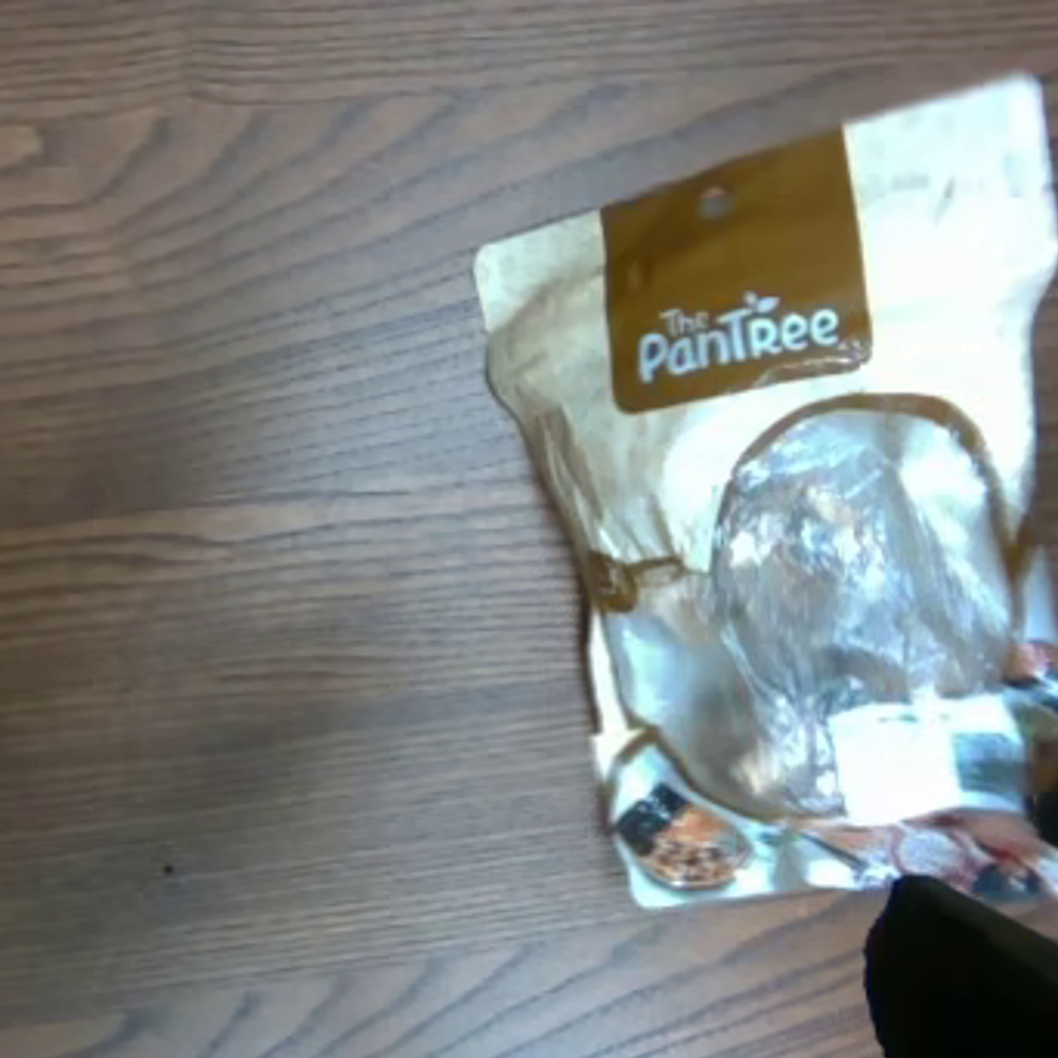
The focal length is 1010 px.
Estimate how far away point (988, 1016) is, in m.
0.08
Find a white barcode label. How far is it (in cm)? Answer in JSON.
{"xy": [929, 756], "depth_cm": 28.6}
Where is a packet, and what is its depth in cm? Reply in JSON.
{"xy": [756, 329], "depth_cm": 27.4}
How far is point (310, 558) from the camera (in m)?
0.33
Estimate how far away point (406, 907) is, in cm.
33.9
